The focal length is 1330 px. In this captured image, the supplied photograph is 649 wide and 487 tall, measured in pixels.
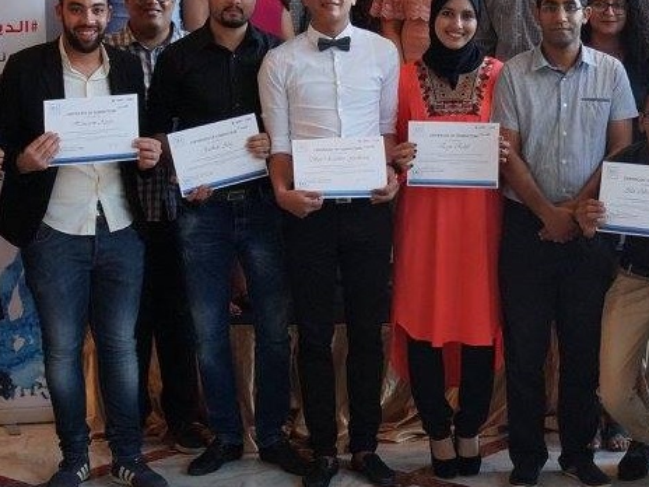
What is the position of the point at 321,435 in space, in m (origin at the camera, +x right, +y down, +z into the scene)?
(-0.01, 0.62, 4.36)

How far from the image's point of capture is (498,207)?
4182 mm

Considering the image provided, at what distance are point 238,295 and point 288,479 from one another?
823 millimetres

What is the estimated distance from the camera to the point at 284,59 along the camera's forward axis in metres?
4.14

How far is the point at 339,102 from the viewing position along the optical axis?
4.11 m

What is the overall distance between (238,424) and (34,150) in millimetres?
1226

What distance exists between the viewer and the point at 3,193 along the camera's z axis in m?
4.17

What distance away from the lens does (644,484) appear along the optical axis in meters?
4.23

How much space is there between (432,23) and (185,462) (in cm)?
178

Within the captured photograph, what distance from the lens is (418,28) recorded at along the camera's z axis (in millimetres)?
4711

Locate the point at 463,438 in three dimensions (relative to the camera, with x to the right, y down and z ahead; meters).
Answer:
(0.46, 0.64, 4.39)

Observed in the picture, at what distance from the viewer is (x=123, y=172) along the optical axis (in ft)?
13.7

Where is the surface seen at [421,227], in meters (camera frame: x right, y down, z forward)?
(0.31, -0.05, 4.21)

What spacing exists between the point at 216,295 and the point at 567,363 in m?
1.15

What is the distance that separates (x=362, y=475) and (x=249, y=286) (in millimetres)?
728

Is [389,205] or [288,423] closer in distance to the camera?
[389,205]

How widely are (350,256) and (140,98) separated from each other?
81cm

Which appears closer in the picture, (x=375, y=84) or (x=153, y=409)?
(x=375, y=84)

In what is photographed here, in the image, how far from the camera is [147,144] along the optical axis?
4.08 meters

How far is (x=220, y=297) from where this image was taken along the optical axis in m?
4.37

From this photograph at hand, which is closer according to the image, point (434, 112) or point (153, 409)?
point (434, 112)
